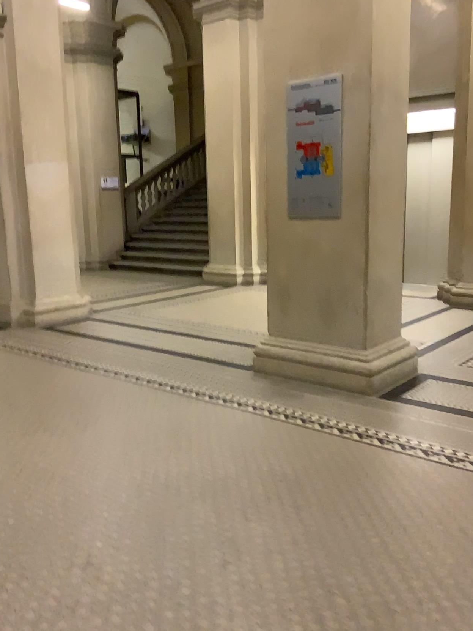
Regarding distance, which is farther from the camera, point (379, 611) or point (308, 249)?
point (308, 249)

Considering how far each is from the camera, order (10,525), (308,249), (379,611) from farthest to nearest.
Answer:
(308,249) → (10,525) → (379,611)

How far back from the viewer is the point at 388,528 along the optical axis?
2434mm

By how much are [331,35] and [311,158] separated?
0.77m

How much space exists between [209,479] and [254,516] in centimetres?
41

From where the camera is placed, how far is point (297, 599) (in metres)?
2.02

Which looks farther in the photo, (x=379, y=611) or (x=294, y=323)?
(x=294, y=323)

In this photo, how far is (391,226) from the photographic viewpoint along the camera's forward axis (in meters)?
4.09

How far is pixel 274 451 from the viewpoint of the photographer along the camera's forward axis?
322cm

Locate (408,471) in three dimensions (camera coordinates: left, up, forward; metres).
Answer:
(-0.83, -0.75, 2.93)

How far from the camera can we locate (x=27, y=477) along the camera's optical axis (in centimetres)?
302

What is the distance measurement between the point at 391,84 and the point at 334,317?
1.60 metres

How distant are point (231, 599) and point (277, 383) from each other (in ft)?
7.88

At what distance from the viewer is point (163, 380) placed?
14.9ft

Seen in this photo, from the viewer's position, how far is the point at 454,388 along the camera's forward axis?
420cm

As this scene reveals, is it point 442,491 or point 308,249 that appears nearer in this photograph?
point 442,491

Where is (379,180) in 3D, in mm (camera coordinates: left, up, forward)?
(-961, 900, 4025)

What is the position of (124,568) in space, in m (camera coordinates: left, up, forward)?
(0.41, -0.92, 2.23)

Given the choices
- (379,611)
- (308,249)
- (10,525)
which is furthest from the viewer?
(308,249)

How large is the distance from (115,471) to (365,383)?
6.15 feet

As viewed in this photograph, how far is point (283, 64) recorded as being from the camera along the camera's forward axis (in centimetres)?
415

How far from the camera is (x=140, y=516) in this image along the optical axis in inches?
102

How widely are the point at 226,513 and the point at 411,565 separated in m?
0.78
